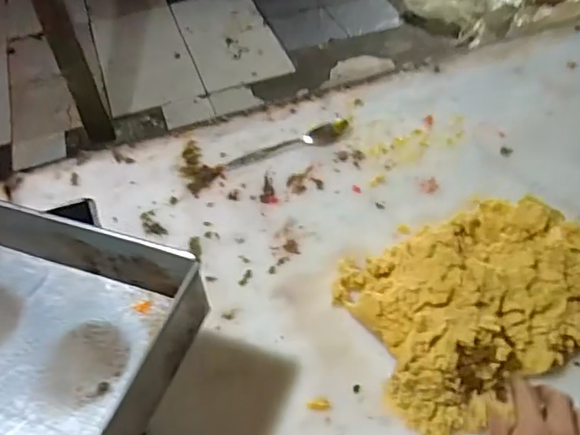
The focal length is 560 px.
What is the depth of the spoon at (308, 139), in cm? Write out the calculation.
Edge pixels: (222, 167), (349, 125)
Actual size across the line of sight ≈ 17.5 cm
Size in pixels = √((349 - 222)² + (167 - 125)²) = 134 px
Distance from the camera = focal length · actual size / size in pixels = 560 · 17.5 / 134 = 73.1 cm
